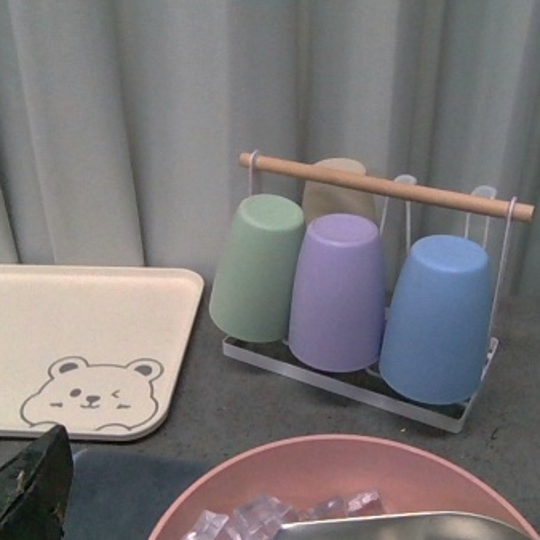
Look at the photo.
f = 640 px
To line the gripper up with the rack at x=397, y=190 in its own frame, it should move 4 inches to the right and 4 inches down.
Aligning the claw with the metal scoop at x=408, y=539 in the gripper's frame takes 2 inches to the right and 7 inches down.
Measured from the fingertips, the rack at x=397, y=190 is 17 inches away.
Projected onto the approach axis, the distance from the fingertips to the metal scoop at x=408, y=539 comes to 5 inches.
